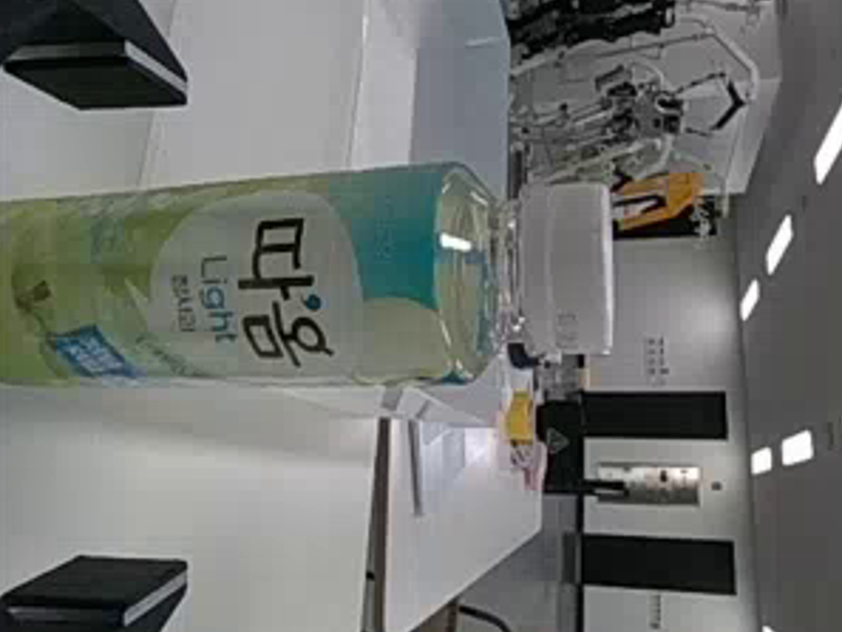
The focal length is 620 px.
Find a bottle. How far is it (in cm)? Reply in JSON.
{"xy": [327, 281], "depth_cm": 13.2}
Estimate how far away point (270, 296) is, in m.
0.135
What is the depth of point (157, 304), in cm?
14.2
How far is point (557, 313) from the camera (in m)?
0.132
